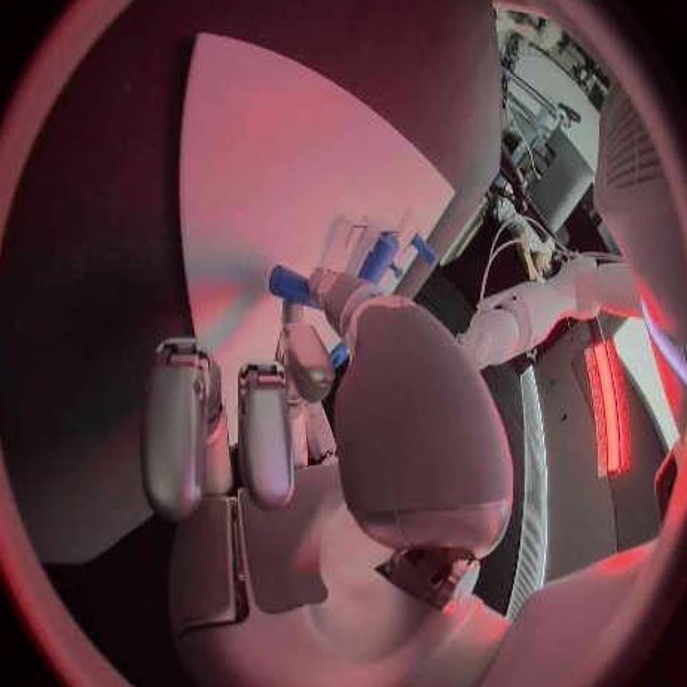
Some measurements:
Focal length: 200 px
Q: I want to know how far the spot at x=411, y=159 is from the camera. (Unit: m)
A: Approximately 0.153 m
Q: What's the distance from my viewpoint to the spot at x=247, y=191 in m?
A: Approximately 0.081 m
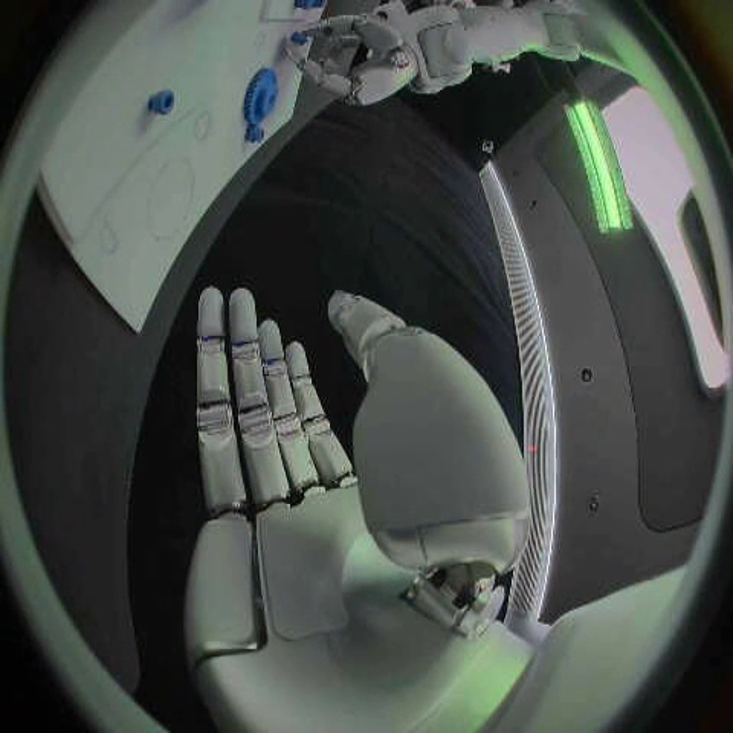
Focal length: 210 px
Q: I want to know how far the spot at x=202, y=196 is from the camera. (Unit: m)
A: Approximately 0.157 m
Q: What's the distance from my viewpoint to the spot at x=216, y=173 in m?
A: Approximately 0.160 m
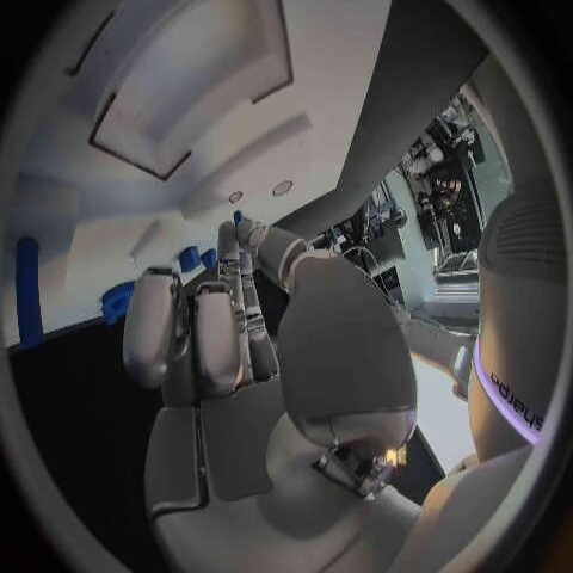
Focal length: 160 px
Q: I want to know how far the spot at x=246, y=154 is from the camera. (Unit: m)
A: Approximately 0.094 m
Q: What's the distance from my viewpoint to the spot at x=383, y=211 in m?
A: Approximately 1.250 m
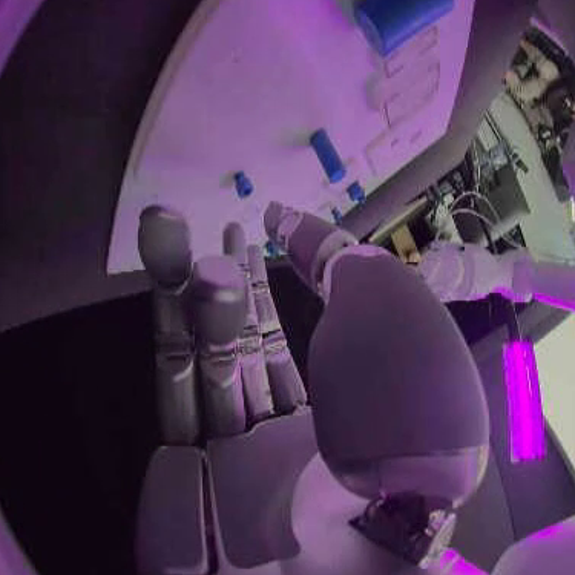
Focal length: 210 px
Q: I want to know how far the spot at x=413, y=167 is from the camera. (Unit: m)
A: Approximately 0.376 m
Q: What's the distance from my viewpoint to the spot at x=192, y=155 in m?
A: Approximately 0.130 m
